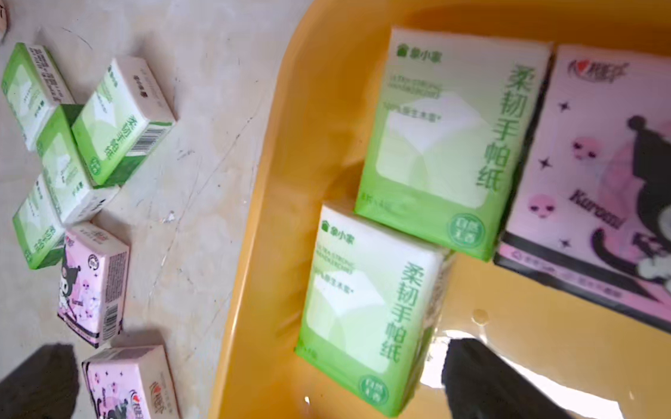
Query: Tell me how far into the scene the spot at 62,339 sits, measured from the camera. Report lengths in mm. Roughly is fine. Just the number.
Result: 357
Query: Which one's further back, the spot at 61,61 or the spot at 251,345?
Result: spot at 61,61
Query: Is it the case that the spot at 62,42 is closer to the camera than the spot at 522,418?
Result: nope
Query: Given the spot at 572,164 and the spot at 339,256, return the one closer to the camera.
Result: spot at 572,164
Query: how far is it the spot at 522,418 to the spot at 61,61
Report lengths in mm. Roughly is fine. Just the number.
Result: 375
